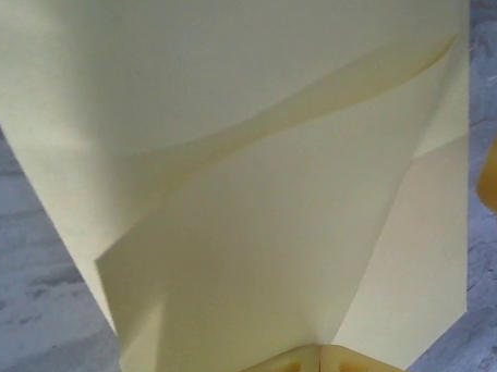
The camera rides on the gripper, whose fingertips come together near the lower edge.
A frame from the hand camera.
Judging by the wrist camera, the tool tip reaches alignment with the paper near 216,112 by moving up.
